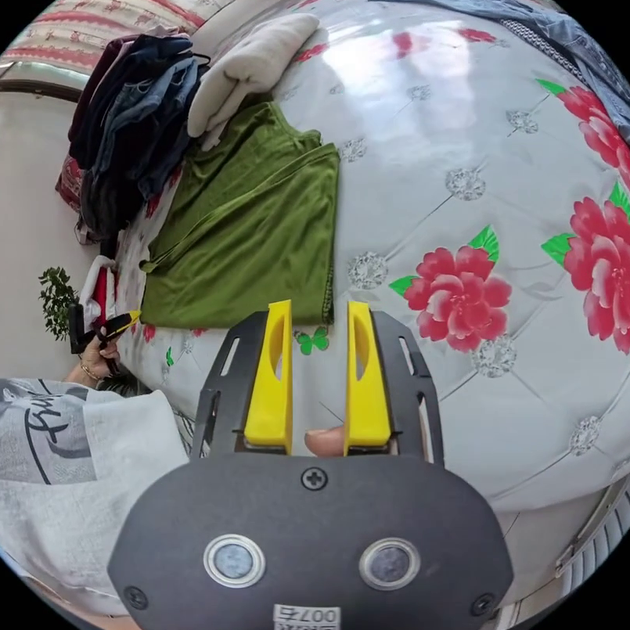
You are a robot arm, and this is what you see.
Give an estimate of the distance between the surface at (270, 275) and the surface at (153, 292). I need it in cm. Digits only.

39.3

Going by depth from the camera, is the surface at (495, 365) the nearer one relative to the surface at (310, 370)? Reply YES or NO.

YES

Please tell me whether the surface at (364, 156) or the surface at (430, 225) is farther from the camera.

surface at (364, 156)

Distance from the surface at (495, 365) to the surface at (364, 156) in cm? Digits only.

24.8

